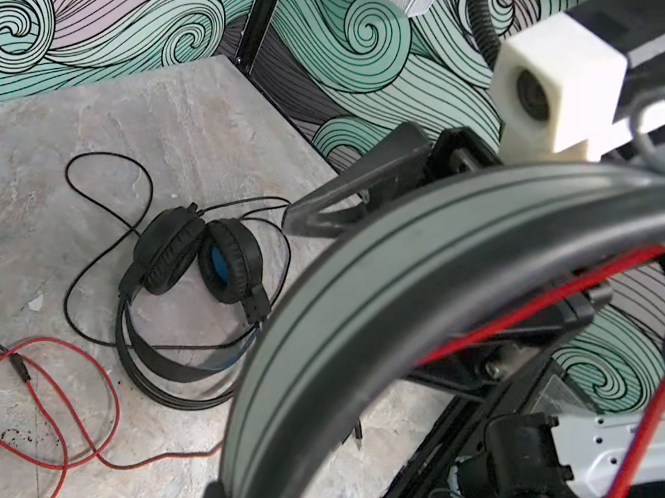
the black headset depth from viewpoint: 0.61 m
